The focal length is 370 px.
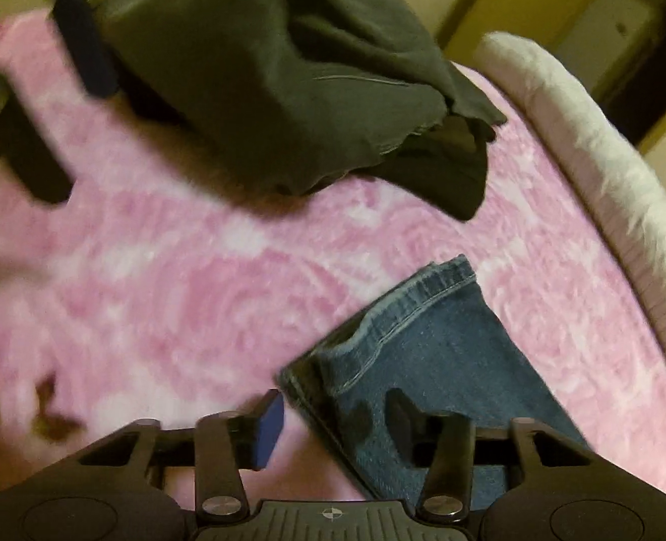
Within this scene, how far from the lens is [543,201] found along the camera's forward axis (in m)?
0.445

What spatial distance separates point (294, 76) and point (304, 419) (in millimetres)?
189

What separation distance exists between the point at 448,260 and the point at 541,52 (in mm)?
677

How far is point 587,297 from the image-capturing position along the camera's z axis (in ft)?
1.172

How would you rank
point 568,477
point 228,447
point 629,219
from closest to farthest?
point 568,477 < point 228,447 < point 629,219

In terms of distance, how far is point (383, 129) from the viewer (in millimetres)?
248

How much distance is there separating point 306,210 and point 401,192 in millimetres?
91

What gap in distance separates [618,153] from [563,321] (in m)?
0.411

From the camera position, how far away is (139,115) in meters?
0.237

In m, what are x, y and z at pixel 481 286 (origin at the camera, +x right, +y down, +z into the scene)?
(0.114, 0.011, 0.273)

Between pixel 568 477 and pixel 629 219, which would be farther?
pixel 629 219

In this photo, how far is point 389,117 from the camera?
0.257m

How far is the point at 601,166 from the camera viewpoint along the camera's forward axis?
0.495 meters

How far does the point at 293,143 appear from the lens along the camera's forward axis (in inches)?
8.04

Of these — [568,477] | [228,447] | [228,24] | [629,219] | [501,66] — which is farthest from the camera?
[501,66]

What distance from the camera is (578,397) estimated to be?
25.6 cm

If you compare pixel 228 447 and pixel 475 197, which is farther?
pixel 475 197

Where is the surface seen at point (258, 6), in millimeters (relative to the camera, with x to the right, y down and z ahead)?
(-39, -145, 165)

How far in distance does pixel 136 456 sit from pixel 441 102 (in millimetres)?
362

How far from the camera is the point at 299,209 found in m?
0.244

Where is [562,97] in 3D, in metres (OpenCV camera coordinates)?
(0.426, -0.331, 0.549)

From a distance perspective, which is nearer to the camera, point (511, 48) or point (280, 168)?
point (280, 168)

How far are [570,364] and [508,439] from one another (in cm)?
25.9
